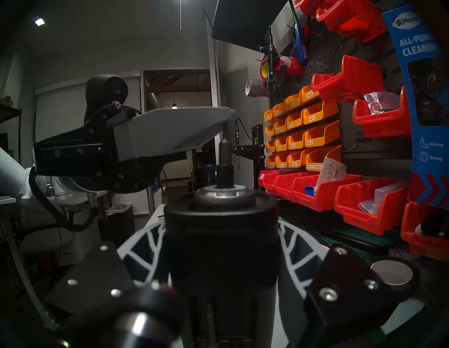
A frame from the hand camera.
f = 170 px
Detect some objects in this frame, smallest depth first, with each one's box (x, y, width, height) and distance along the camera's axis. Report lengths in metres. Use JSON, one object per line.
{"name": "red plastic bin", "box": [311, 55, 73, 48], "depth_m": 0.301}
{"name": "red plastic bin", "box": [334, 178, 74, 57], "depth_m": 0.315}
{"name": "red plastic bin", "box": [290, 174, 72, 38], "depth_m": 0.380}
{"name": "green cutting mat", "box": [279, 215, 119, 44], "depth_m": 0.426}
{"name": "orange plastic bin", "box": [304, 121, 36, 26], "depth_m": 0.537}
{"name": "orange plastic bin", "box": [301, 101, 38, 24], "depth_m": 0.542}
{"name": "red plastic bin", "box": [274, 172, 38, 29], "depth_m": 0.544}
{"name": "orange plastic bin", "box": [306, 145, 35, 26], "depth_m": 0.550}
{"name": "red plastic bin", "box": [262, 170, 17, 25], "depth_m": 0.640}
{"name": "orange plastic bin", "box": [287, 148, 28, 20], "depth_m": 0.643}
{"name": "orange plastic bin", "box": [286, 111, 16, 19], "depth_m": 0.644}
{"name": "red plastic bin", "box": [258, 169, 21, 18], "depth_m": 0.735}
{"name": "orange plastic bin", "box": [265, 139, 11, 14], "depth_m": 0.808}
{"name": "black trash can", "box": [106, 202, 29, 46], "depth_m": 1.977}

